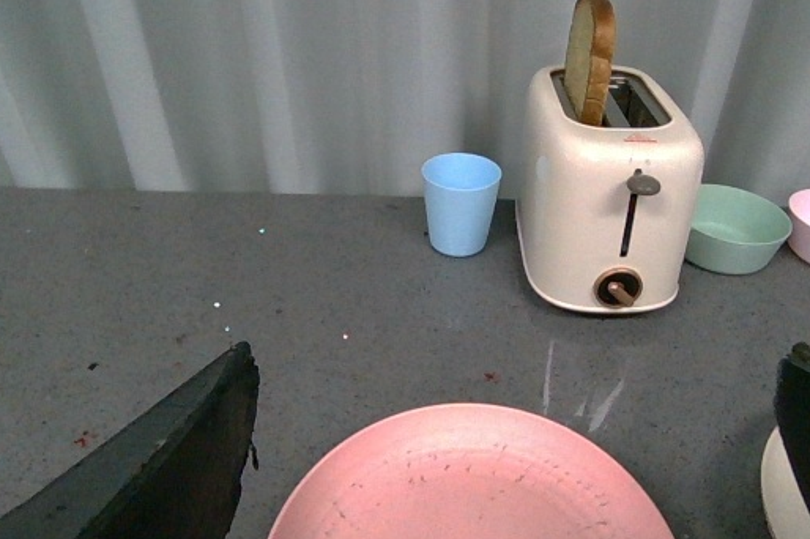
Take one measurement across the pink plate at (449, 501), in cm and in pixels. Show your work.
True size ≈ 21.4 cm
Opposite edges: (286, 503), (653, 503)
Apparent size = 653 - 286 = 367 px
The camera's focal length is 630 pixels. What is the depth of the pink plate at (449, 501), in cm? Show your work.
Depth = focal length × true size / apparent size = 630 × 21.4 / 367 = 36.7 cm
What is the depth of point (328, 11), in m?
0.65
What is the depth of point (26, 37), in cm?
64.5
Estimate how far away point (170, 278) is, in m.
0.59
